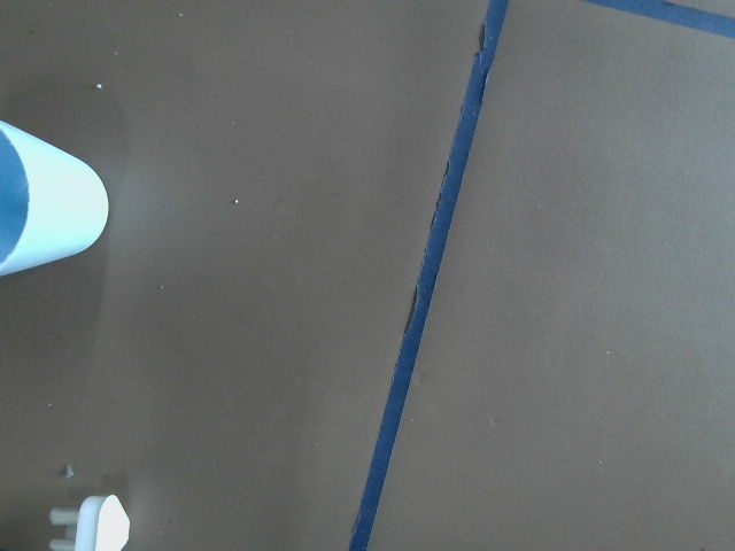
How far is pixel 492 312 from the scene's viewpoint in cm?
30.1

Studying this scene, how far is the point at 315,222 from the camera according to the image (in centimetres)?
30.1

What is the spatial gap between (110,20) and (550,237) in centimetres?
27.5

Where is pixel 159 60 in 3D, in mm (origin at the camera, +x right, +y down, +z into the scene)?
(-118, -120, 298)

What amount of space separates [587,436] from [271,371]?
18.5 centimetres

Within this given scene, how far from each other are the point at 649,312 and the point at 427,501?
16.6cm

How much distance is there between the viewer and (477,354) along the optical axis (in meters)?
0.303

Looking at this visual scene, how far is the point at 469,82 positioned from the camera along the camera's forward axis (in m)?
0.293

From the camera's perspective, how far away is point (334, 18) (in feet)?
0.961

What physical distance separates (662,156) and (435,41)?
140 mm

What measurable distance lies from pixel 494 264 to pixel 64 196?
0.222m

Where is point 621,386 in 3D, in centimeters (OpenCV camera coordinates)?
(14.3, 6.4, 30.1)

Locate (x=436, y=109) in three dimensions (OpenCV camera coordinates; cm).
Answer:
(3.8, -9.1, 29.4)

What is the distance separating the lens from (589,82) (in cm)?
29.0

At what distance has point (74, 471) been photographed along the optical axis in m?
0.315

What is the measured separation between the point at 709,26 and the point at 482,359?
219mm

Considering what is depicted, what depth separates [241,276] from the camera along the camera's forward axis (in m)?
0.304

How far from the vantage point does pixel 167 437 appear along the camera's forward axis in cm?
31.2
